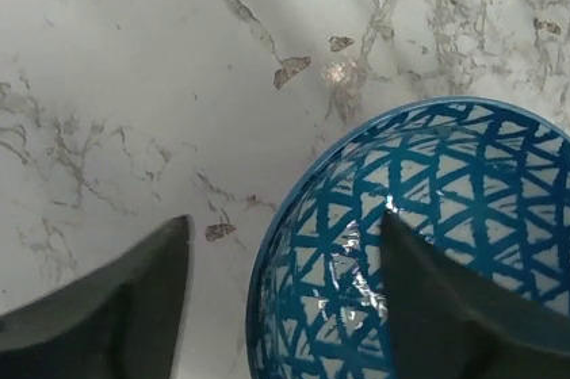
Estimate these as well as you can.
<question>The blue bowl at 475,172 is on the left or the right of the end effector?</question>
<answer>I'd say right.</answer>
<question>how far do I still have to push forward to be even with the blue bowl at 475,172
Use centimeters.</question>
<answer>2.9 centimeters forward.</answer>
